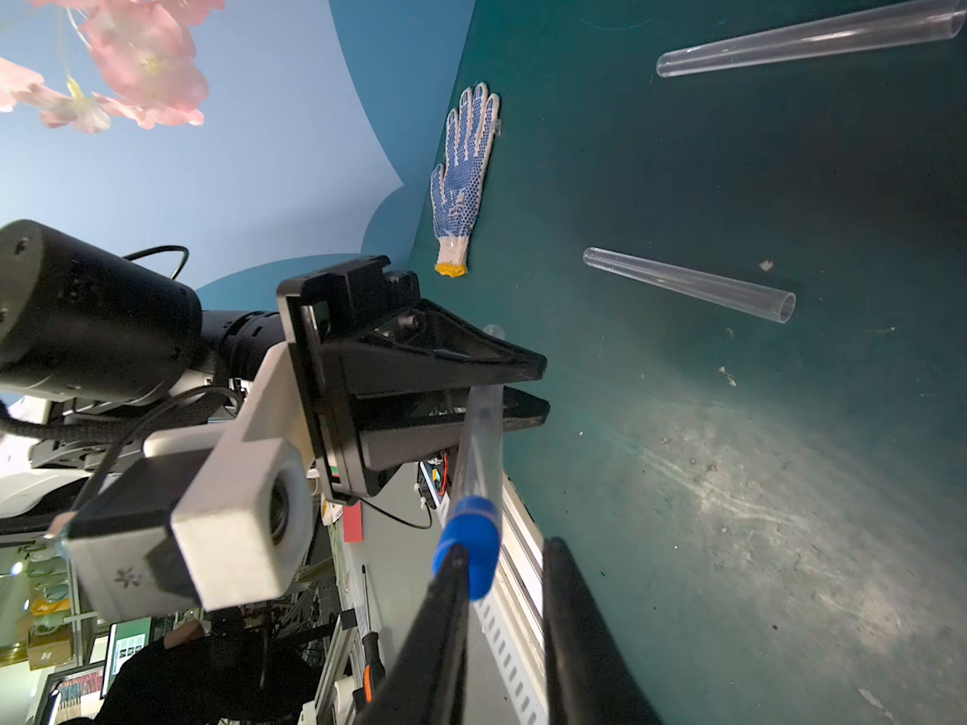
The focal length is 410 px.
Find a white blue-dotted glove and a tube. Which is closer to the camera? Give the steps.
White blue-dotted glove: at (457, 179), depth ≈ 52.8 cm
Tube: at (769, 303), depth ≈ 21.8 cm
Depths: 21.8 < 52.8
Answer: tube
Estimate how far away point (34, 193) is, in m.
0.499
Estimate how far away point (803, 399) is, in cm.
20.3
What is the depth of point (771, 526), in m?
0.209
